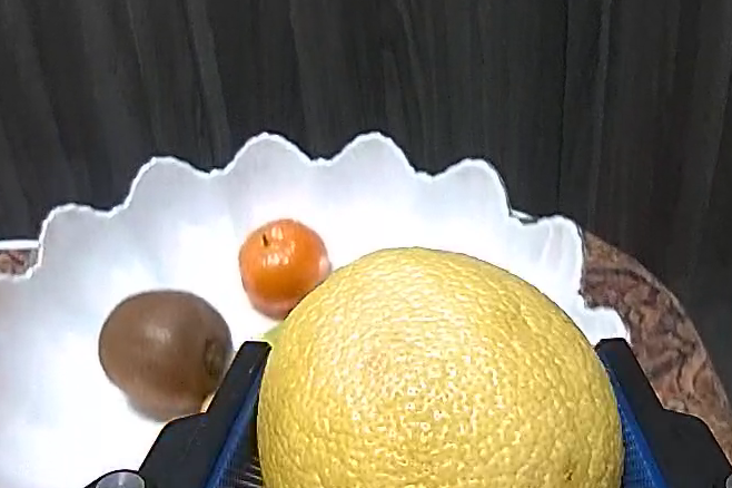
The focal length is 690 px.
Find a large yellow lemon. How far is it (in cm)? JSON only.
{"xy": [439, 431], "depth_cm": 7.7}
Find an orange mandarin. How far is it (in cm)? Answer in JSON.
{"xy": [285, 263], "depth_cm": 32.6}
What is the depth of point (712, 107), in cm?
49.4
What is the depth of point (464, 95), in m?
0.747
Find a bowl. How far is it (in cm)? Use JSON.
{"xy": [31, 410], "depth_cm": 25.9}
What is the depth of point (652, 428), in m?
0.087
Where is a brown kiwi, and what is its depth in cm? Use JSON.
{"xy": [161, 349], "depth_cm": 26.6}
